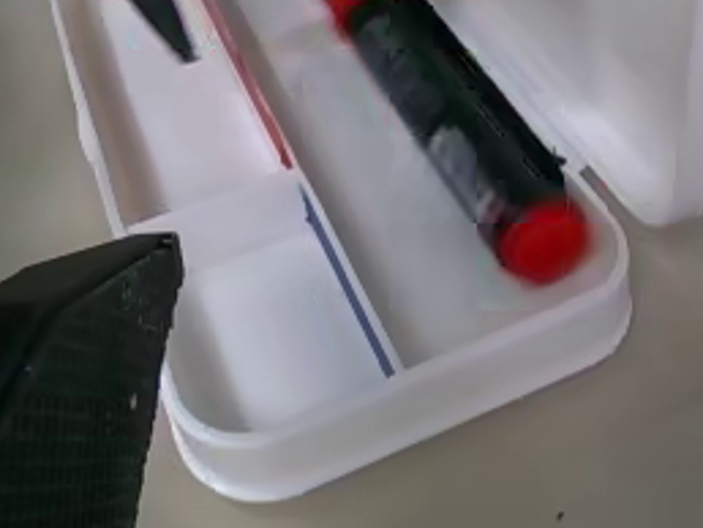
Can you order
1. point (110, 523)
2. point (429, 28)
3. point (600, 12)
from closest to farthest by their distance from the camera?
1. point (110, 523)
2. point (600, 12)
3. point (429, 28)

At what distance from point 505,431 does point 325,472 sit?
0.102ft

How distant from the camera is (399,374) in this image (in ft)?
0.588

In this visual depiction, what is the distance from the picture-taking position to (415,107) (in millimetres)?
229

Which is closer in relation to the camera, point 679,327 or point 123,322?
point 123,322

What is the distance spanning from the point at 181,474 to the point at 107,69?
0.415 ft

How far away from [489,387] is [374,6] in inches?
4.28

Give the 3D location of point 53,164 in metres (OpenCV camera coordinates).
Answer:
(-0.071, -0.024, 0.267)

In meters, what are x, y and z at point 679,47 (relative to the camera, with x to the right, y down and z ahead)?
(0.051, -0.033, 0.160)

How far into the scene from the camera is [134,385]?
9.2cm

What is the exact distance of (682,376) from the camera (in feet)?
0.603

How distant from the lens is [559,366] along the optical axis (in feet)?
0.613

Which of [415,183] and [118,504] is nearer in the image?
[118,504]

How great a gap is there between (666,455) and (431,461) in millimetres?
39

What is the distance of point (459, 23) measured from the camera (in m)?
0.257

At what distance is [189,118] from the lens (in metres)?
0.262

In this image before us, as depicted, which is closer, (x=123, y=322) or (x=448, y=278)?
(x=123, y=322)

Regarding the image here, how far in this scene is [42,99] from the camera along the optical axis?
287mm

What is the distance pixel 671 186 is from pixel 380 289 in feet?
0.205

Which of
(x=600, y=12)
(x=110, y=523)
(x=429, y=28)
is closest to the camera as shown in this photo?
(x=110, y=523)

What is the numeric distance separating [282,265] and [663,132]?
85 millimetres

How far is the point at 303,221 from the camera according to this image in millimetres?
229

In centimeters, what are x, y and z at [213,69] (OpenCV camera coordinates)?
(-3.4, -4.9, 27.3)
